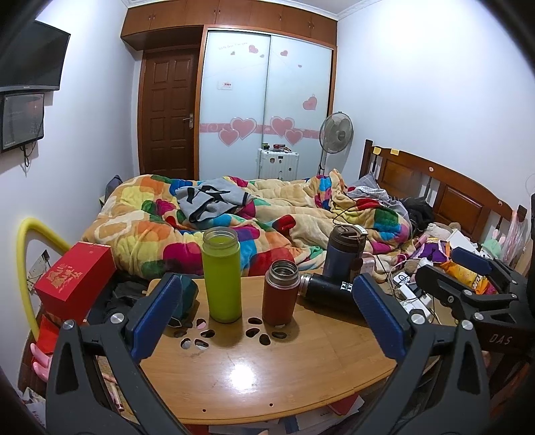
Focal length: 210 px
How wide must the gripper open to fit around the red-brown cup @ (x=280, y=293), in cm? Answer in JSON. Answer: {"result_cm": 5.8}
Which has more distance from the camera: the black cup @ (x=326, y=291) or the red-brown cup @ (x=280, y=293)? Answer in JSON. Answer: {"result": "black cup"}
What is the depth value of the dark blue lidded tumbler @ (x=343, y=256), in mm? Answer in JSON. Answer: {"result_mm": 400}
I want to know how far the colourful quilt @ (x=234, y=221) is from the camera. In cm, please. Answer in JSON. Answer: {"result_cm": 81.6}
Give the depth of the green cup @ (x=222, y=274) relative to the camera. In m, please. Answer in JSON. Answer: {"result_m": 0.304}
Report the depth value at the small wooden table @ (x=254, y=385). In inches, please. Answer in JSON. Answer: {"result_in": 9.4}
